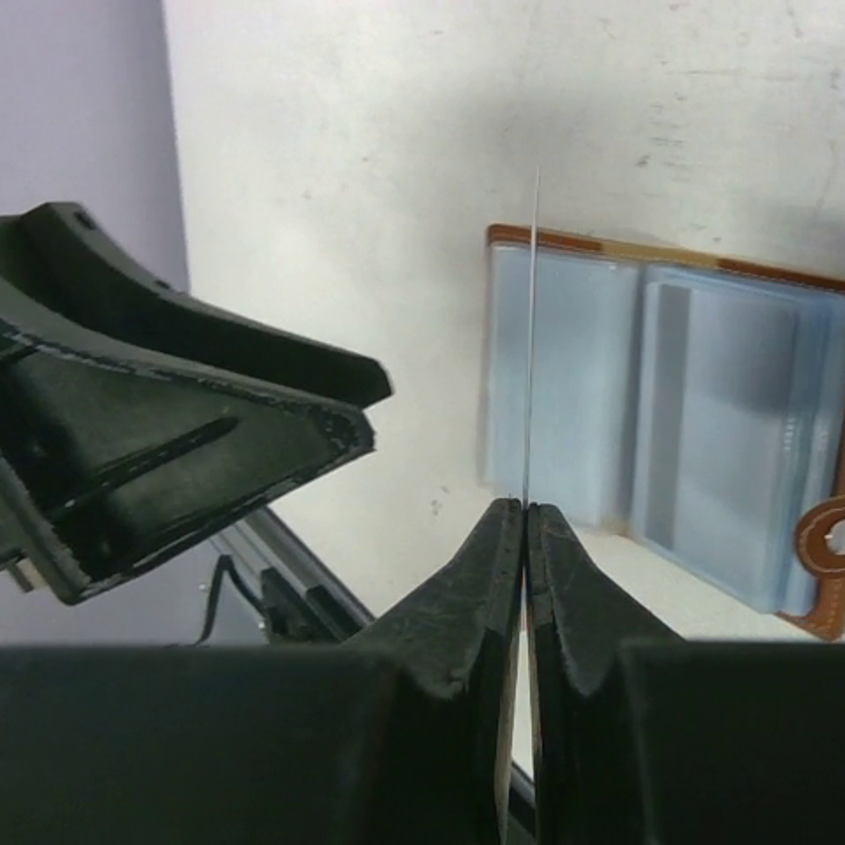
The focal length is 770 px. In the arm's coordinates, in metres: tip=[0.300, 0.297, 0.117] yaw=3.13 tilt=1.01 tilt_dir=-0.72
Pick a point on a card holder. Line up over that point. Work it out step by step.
Card holder: pixel (717, 361)
Spot straight below the gripper: (794, 424)
Gap right in the picture ≈ -0.026 m
Gap up in the picture ≈ 0.013 m
Picture right, in the arm's axes = (cos(yaw), sin(yaw)) = (cos(3.13), sin(3.13)) = (-1.000, 0.012)
Picture up, in the arm's axes = (-sin(yaw), cos(yaw)) = (-0.012, -1.000)
Move = gap right × picture right + gap up × picture up = -0.026 × (-1.000, 0.012) + 0.013 × (-0.012, -1.000) = (0.026, -0.013) m
Goal = tip + move = (0.300, 0.297) + (0.026, -0.013) = (0.326, 0.284) m
Distance to move = √(0.026² + (-0.013)²) = 0.029 m
Lined up to begin with (within 0.02 m)? 0.029 ≥ 0.02, so no
